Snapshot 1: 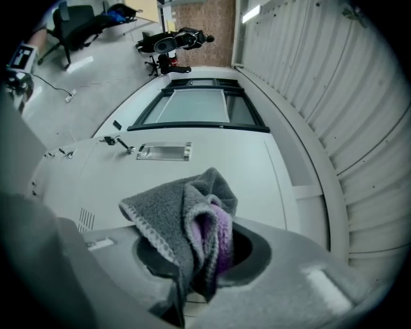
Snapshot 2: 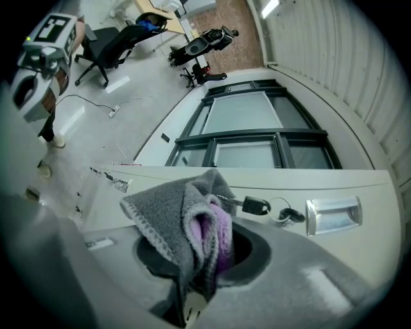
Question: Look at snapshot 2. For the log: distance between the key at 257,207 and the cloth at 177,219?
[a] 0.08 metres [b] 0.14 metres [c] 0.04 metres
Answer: [a]

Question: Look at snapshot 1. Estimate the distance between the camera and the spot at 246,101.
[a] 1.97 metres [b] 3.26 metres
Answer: [a]

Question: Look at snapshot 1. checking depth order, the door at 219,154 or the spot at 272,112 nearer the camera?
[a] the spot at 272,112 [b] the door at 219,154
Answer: [b]

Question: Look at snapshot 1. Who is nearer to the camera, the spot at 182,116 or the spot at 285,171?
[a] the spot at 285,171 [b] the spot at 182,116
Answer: [a]

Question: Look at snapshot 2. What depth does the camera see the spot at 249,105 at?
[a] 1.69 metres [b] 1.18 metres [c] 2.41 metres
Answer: [a]

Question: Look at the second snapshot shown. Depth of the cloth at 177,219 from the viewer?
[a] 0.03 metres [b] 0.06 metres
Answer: [b]

